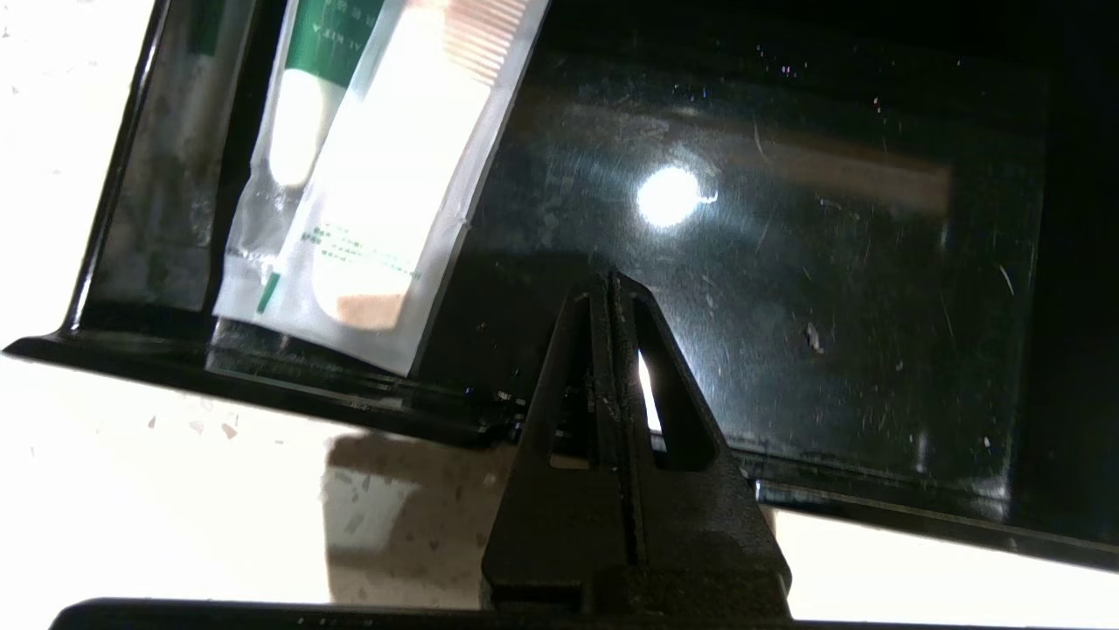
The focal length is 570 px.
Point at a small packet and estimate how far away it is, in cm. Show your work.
Location: (347, 298)
Edges: (328, 134), (474, 190)
Size in the image = √((474 - 328)² + (190 - 134)²) = 156 px
Real size ≈ 3.7 cm
Depth = focal length · real size / size in the image = 570 · 3.7 / 156 = 13.5 cm
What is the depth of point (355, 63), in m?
0.135
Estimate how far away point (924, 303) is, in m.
0.142
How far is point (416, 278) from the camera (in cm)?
13.8
